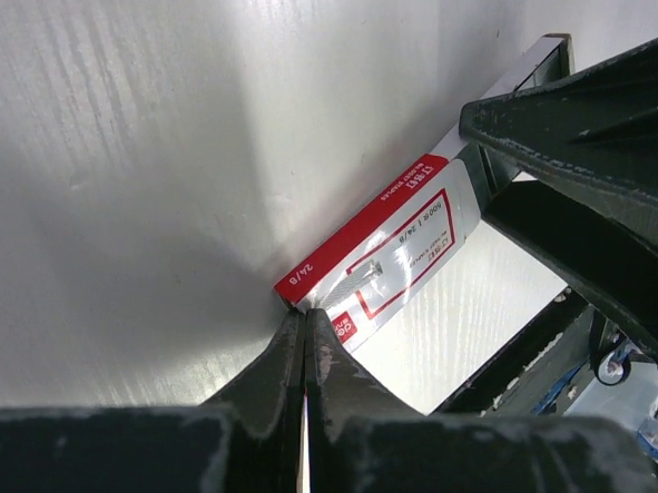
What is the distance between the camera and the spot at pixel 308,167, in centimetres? Depth: 13.3 centimetres.
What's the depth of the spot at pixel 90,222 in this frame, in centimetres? Approximately 9.9 centimetres.
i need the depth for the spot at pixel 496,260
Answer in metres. The spot at pixel 496,260 sits about 0.232 metres away.
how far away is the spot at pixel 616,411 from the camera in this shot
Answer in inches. 22.9 inches from the camera.
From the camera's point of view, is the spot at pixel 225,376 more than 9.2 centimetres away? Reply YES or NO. YES
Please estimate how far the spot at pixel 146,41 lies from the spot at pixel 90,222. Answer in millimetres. It comes to 38 millimetres.
